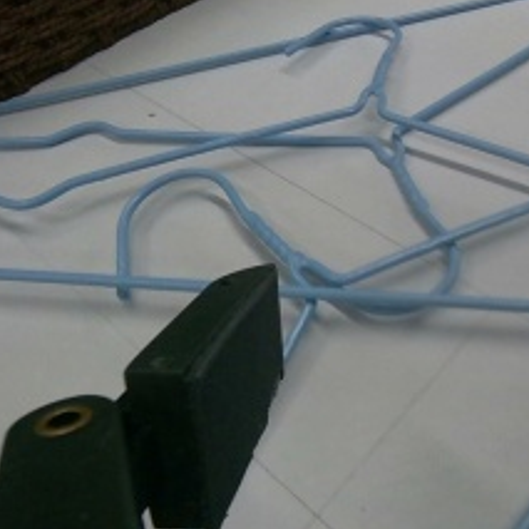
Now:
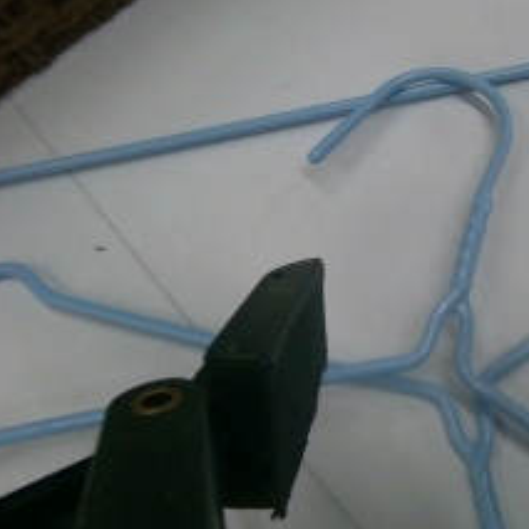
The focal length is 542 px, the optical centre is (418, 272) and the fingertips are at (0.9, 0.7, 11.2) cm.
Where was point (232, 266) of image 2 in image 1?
[235, 112]
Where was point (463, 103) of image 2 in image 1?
[374, 36]
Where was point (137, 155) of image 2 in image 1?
[174, 74]
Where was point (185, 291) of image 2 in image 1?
[207, 125]
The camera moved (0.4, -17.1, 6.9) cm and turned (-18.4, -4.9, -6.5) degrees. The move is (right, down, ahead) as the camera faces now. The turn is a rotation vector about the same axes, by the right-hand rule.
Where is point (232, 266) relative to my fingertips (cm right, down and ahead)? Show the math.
Same point in image 1: (235, 112)
Lens distortion: small
With the camera's turn undone = (235, 112) rotated by (18.4, 4.9, 6.5) degrees = (292, -119)
Shift in y = -119 − 266 = -385 px
Pixels from centre = -119 − 272 = -391 px
Depth = (focal length × move down − pixels from centre × move ahead) / shift = (542 × (-17.1) − (-391) × 6.9) / (-385) = (-9268.2 − (-2697.9)) / (-385) = -6570.3 / (-385) = 17.1 cm
Right of the camera = (x − centre x) × depth / focal length = (232 − 418) × 17.1 / 542 = -5.9 cm
Down from the camera = (y − centre y) × depth / focal length = (266 − 272) × 17.1 / 542 = -0.2 cm
From the fingertips = (right, down, depth) − fingertips = (-5.9, -0.2, 17.1) − (0.9, 0.7, 11.2) = (-6.8, -0.9, 5.9) cm
Between the fingers? no
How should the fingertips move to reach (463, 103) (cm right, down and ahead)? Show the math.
Same point in image 1: (374, 36)
Lens distortion: small
With the camera's turn undone = (374, 36) rotated by (18.4, 4.9, 6.5) degrees = (461, -216)
Shift in y = -216 − 103 = -319 px
Pixels from centre = -216 − 272 = -488 px
Depth = (focal length × move down − pixels from centre × move ahead) / shift = (542 × (-17.1) − (-488) × 6.9) / (-319) = (-9268.2 − (-3367.2)) / (-319) = -5901 / (-319) = 18.5 cm
Right of the camera = (x − centre x) × depth / focal length = (463 − 418) × 18.5 / 542 = 1.5 cm
Down from the camera = (y − centre y) × depth / focal length = (103 − 272) × 18.5 / 542 = -5.8 cm
From the fingertips = (right, down, depth) − fingertips = (1.5, -5.8, 18.5) − (0.9, 0.7, 11.2) = (0.6, -6.5, 7.3) cm
Between the fingers? no
